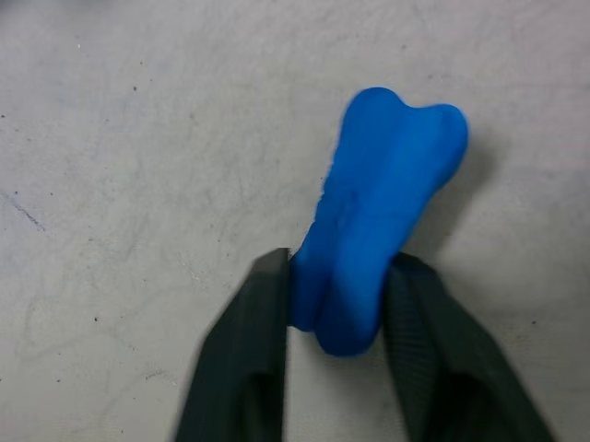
- please estimate depth for the spot at pixel [580, 191]
I need it in cm.
= 9.4
- nearer the camera? the spot at pixel [46, 200] or the spot at pixel [505, 46]
= spot at pixel [505, 46]
- What's the distance to the spot at pixel [353, 122] from the camera position, in cm?
= 9.5
- Camera-to-spot at pixel [317, 290] range, in cm?
= 8.8
- How far away from the viewer does the spot at pixel [60, 243] sit, in cm?
= 13.7
